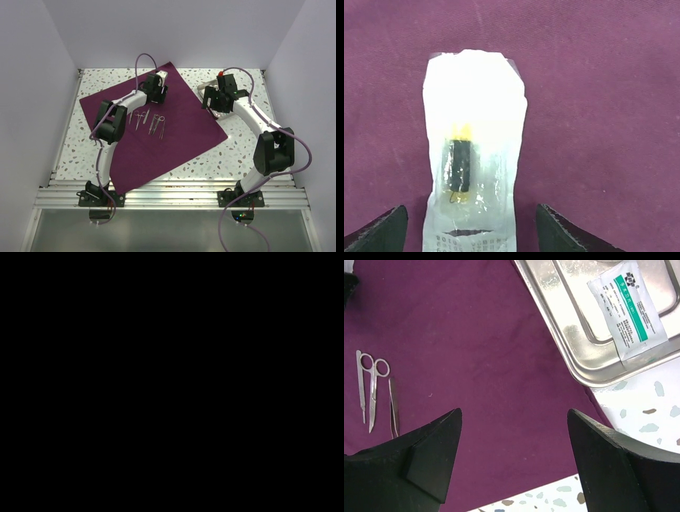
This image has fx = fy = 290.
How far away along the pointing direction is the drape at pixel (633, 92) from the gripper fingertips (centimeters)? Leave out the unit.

4.5

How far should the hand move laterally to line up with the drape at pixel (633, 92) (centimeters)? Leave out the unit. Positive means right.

+8.3

